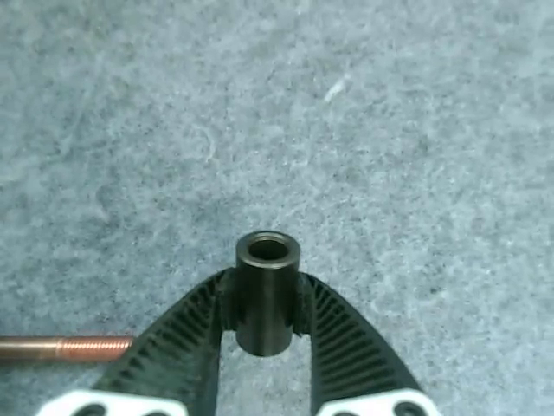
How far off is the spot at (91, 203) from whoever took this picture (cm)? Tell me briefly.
Around 16.3 cm.
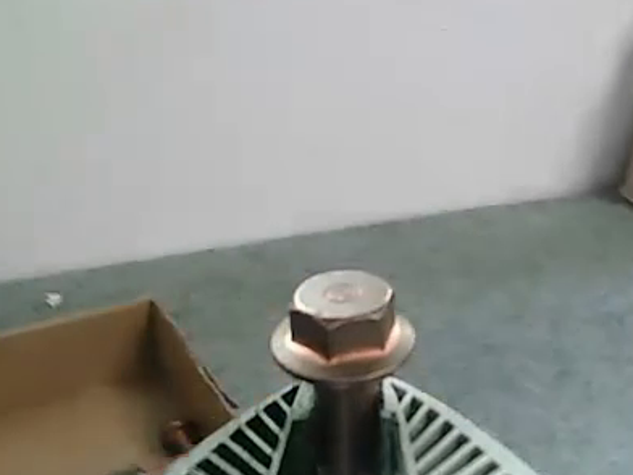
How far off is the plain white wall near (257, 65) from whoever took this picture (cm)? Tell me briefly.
Around 49.0 cm.
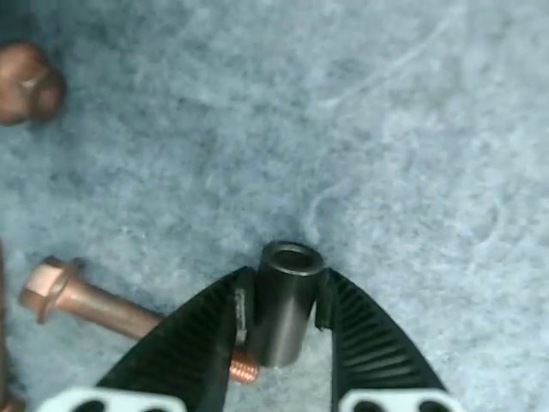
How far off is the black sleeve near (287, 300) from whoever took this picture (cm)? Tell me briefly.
Around 10.7 cm.
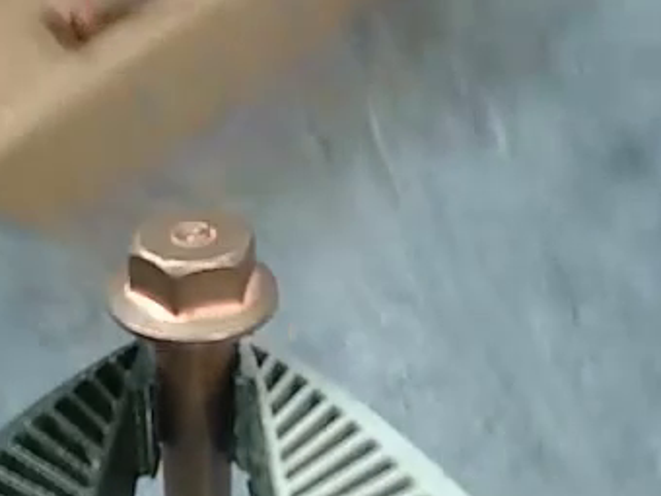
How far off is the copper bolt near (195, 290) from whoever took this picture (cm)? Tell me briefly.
Around 10.2 cm.
